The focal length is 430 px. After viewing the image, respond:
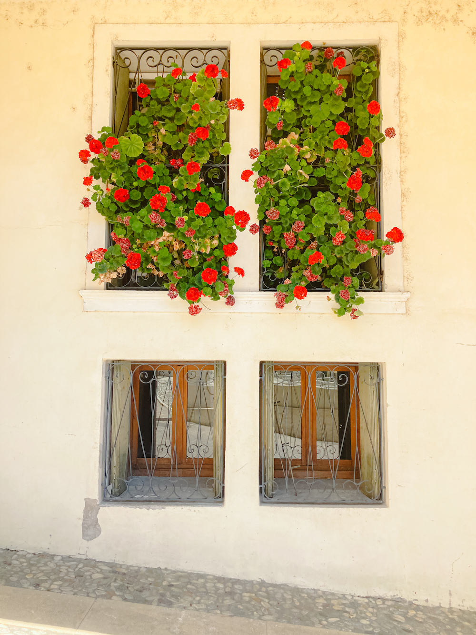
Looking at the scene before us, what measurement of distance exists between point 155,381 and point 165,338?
2.37 ft

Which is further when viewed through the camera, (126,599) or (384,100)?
(384,100)

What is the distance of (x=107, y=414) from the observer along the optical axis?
3432 millimetres

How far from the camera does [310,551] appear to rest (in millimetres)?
3188

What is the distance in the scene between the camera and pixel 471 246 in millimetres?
3330

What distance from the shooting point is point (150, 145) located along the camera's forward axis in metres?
3.32

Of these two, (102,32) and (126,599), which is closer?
(126,599)

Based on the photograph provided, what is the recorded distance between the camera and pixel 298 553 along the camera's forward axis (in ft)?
10.5

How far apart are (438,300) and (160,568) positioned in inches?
116

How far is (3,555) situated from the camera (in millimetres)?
3258

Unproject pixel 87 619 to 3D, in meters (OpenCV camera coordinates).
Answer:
(-0.87, 1.73, 2.44)

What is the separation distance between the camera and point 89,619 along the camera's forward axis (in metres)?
2.45

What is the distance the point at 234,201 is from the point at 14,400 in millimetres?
2358

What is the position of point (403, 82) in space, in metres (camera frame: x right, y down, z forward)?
(1.32, -1.88, 3.41)

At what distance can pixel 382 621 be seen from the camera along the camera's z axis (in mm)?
2902

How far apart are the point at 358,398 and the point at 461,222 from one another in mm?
1660

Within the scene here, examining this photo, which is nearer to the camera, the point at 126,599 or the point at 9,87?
the point at 126,599

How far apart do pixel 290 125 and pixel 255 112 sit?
1.09ft

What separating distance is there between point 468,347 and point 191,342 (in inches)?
84.6

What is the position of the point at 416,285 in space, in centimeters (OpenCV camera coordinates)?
(140, -25, 333)

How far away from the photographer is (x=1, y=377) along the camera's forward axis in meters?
3.40
